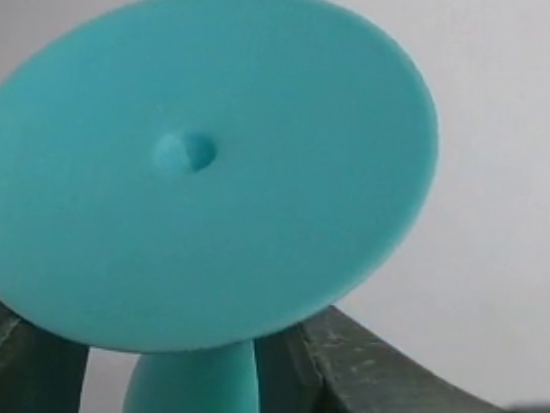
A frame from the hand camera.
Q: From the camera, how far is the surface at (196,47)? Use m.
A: 0.128 m.
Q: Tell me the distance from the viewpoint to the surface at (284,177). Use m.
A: 0.111 m.
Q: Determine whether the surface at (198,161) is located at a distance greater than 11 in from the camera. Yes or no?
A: No.
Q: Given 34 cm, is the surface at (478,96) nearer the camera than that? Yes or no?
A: No.
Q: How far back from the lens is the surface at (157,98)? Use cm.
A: 12.3 cm.
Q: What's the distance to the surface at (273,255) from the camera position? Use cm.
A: 10.3 cm.
